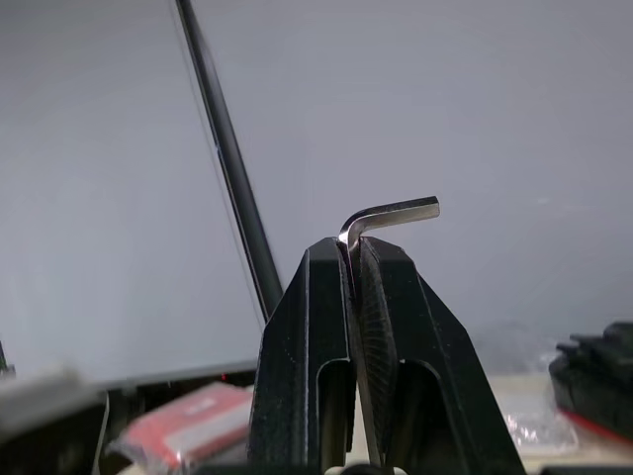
Operator: Estimate depth: the spot at [217, 197]. Use centimetres.
Robot: 91.8 centimetres
Operator: So is the hex key seen at [388, 214] further from the camera than 20 centimetres, would you say? (Y/N)
Robot: N
Operator: Which is nearer to us in this shot, the spot at [285, 314] or the spot at [164, 27]?
Robot: The spot at [285, 314]
